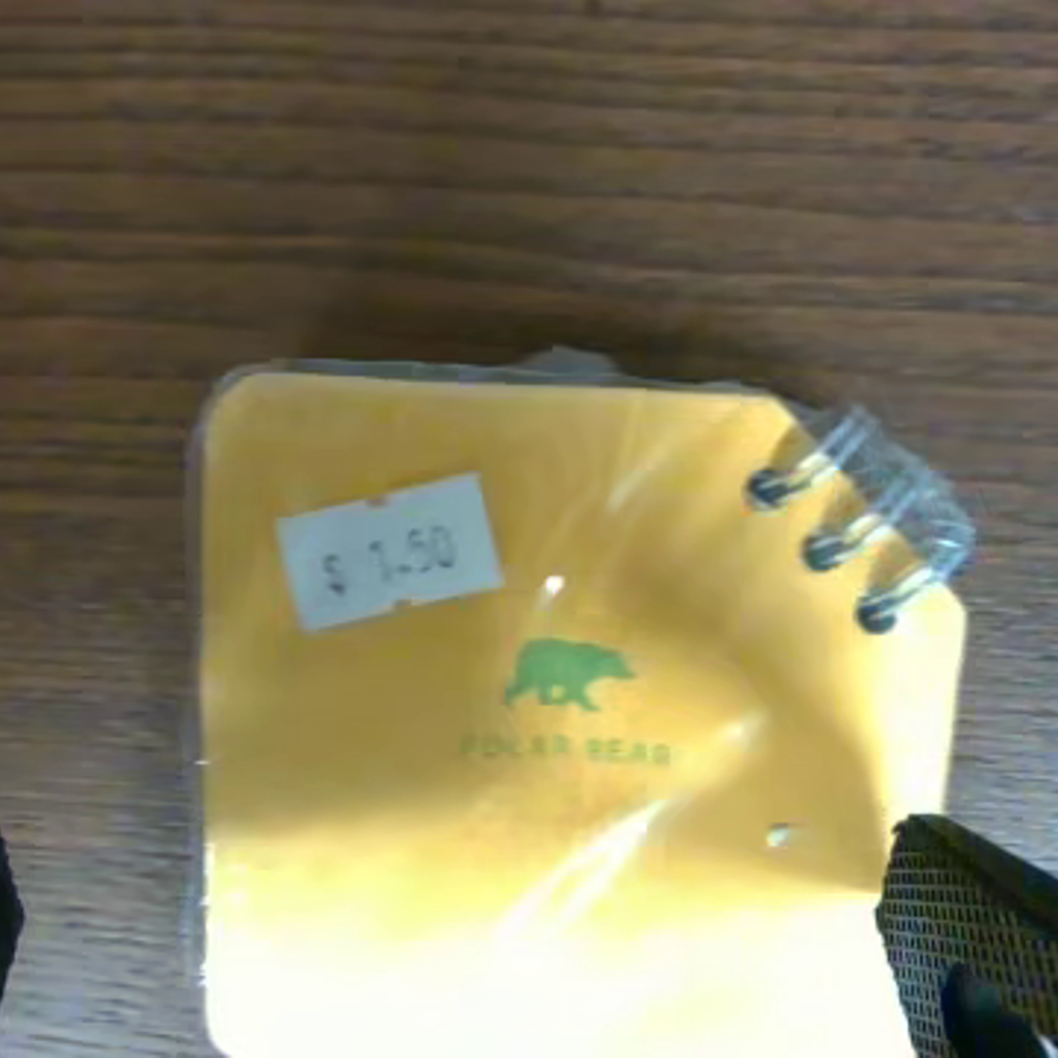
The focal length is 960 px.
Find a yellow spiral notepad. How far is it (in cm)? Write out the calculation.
Location: (580, 739)
Endpoints: (204, 714), (953, 714)
Span in the image = 953 - 204 = 749 px
Actual span ~ 7.9 cm
Depth = focal length * actual span / span in the image = 960 * 7.9 / 749 = 10.1 cm
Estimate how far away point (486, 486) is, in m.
0.097
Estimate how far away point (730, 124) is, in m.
0.113
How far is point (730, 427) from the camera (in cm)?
9.6
